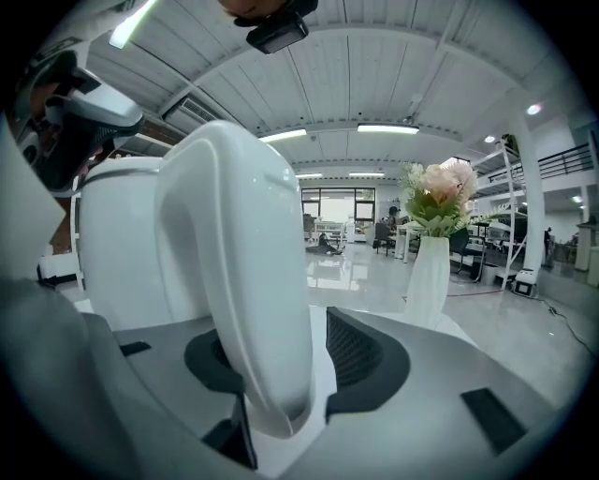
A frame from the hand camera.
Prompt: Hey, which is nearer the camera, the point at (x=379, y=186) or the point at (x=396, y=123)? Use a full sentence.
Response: Between the point at (x=379, y=186) and the point at (x=396, y=123), the one more in the foreground is the point at (x=396, y=123).

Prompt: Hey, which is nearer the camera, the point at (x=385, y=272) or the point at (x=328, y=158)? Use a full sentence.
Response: Between the point at (x=385, y=272) and the point at (x=328, y=158), the one more in the foreground is the point at (x=385, y=272).

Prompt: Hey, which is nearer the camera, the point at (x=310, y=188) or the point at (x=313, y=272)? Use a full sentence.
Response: Between the point at (x=310, y=188) and the point at (x=313, y=272), the one more in the foreground is the point at (x=313, y=272).

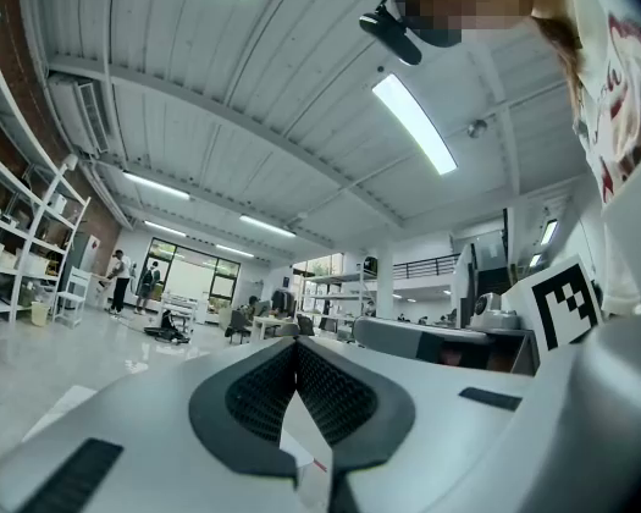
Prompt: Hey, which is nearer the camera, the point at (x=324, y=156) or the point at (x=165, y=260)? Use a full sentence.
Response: Between the point at (x=324, y=156) and the point at (x=165, y=260), the one more in the foreground is the point at (x=324, y=156).

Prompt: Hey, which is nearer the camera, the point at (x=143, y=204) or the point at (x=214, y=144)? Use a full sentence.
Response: Between the point at (x=143, y=204) and the point at (x=214, y=144), the one more in the foreground is the point at (x=214, y=144).

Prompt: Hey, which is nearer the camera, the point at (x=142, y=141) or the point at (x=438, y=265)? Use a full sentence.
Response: Between the point at (x=142, y=141) and the point at (x=438, y=265), the one more in the foreground is the point at (x=142, y=141).

